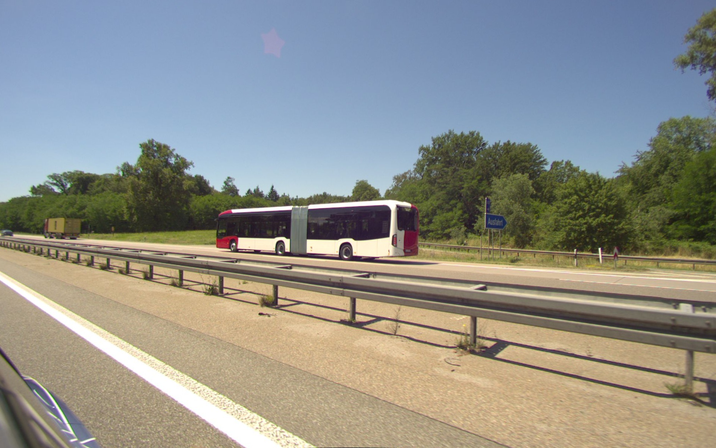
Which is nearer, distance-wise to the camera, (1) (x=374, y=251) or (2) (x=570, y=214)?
(1) (x=374, y=251)

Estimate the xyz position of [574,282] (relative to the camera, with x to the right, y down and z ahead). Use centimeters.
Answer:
(752, 195, 1262)

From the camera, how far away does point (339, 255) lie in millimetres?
21775

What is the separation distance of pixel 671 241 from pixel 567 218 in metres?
12.8

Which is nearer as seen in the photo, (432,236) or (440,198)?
(432,236)

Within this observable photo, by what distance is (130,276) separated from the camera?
1191 centimetres

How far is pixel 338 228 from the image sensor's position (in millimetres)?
25103

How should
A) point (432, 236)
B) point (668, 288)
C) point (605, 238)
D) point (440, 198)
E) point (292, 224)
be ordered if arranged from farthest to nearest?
point (440, 198)
point (605, 238)
point (292, 224)
point (432, 236)
point (668, 288)

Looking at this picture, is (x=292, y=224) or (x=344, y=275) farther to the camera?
(x=292, y=224)

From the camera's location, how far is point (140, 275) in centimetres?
1221

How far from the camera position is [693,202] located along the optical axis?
43.3 meters

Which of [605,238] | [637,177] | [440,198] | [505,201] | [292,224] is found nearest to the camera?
[292,224]

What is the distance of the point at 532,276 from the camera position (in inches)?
574

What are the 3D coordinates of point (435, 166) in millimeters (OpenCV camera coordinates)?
(16580, -10848, 74391)

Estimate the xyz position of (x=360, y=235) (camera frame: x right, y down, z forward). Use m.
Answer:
(0.48, 0.67, 21.02)

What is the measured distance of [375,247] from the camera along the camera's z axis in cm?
2015

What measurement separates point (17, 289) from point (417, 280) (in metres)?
11.1

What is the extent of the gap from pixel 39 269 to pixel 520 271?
19.8 metres

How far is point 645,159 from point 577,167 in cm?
2430

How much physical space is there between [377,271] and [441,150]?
6842cm

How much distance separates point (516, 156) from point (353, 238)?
5898cm

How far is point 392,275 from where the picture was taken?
45.1 ft

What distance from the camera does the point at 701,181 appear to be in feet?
138
